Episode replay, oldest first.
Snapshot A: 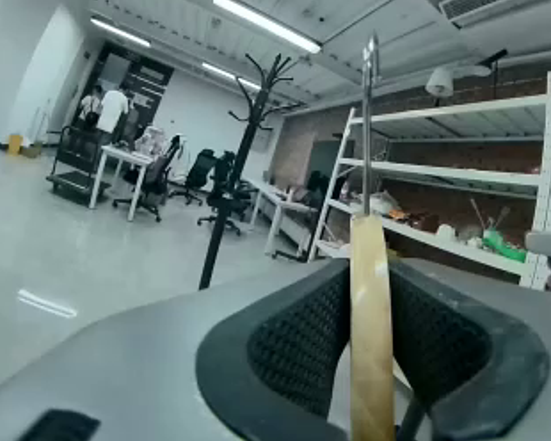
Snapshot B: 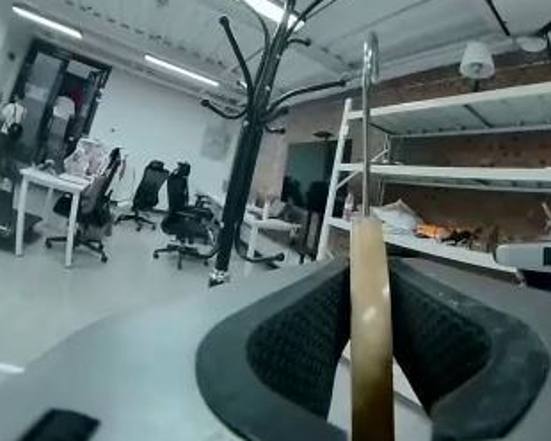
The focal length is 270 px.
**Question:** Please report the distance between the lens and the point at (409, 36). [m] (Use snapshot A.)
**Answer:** 2.04

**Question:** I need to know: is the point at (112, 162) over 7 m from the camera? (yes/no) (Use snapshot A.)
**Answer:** no

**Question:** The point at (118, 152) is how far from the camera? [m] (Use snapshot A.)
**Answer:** 3.10

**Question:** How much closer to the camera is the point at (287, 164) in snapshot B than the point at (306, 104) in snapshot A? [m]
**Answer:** 2.13

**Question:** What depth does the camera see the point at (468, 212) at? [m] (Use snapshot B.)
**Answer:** 1.65

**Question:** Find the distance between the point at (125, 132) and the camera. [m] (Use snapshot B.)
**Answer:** 4.91

